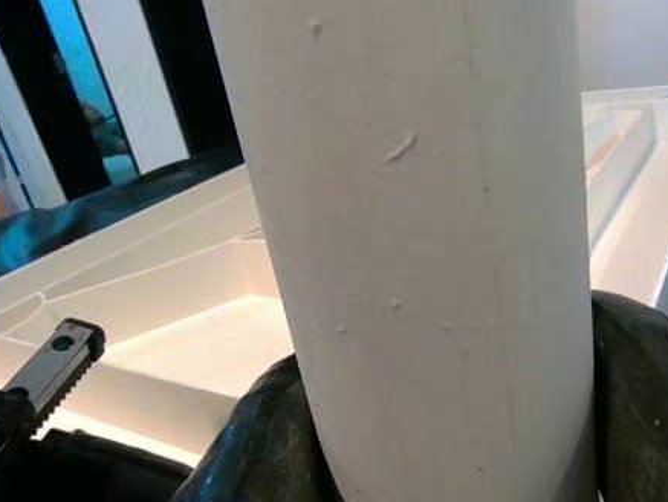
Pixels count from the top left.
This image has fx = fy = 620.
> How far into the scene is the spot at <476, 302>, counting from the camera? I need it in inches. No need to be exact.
2 inches.
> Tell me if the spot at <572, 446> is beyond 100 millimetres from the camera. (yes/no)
No.
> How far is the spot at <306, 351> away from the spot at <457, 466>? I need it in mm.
20 millimetres.
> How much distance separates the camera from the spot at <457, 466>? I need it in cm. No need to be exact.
6 centimetres.
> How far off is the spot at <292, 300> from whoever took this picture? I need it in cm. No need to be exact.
7 centimetres.
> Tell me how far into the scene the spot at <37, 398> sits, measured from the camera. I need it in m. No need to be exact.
0.16 metres.
